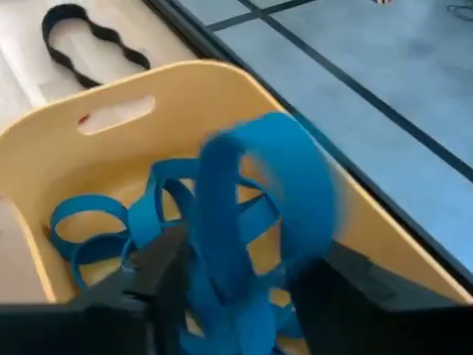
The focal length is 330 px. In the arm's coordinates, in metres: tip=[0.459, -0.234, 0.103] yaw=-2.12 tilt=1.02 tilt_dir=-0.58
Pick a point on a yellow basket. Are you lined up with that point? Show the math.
Yellow basket: pixel (46, 162)
Going straight down, the gripper lands at: (215, 300)
Offset right in the image ≈ -0.092 m
Offset up in the image ≈ 0.063 m
Image right, in the arm's axes = (cos(yaw), sin(yaw)) = (cos(-2.12), sin(-2.12)) = (-0.522, -0.853)
Image up, in the arm's axes = (-sin(yaw), cos(yaw)) = (0.853, -0.522)
Move = offset right × image right + offset up × image up = -0.092 × (-0.522, -0.853) + 0.063 × (0.853, -0.522) = (0.102, 0.046) m
Target = tip + move = (0.459, -0.234) + (0.102, 0.046) = (0.561, -0.188) m
Length of the move = √(0.102² + 0.046²) = 0.112 m
Lined up (within 0.02 m)? 0.112 ≥ 0.02, so no
